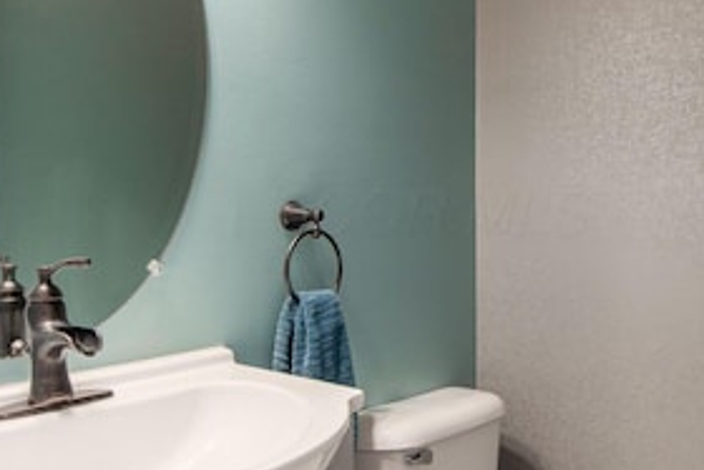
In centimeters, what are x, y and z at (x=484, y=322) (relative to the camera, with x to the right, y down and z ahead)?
(37, 24, 186)

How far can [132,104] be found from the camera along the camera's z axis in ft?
3.78

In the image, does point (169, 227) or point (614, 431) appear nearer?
point (169, 227)

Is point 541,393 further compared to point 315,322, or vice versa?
point 541,393

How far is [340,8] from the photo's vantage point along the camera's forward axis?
1465mm

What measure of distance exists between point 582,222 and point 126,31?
111cm

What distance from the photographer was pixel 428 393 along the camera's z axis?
5.54ft

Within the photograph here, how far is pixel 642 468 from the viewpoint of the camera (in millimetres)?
1572

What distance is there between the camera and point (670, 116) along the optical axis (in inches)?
59.0

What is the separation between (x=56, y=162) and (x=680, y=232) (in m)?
1.26

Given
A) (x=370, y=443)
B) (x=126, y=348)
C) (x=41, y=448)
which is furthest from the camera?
(x=370, y=443)

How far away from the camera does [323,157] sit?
1.43 metres

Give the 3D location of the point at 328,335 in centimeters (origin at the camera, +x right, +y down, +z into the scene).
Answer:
(-4, 18, 129)

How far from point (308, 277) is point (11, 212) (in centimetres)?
56

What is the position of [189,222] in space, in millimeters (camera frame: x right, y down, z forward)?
(-267, -23, 1213)

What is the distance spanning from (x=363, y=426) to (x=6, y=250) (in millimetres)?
706

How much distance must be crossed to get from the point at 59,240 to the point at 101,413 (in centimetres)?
27

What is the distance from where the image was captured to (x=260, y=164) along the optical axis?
51.8 inches

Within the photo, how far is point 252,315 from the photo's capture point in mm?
1306

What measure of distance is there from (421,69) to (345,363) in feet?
2.50

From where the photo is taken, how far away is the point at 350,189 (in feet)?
4.91

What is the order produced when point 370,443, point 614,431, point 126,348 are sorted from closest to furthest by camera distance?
point 126,348
point 370,443
point 614,431
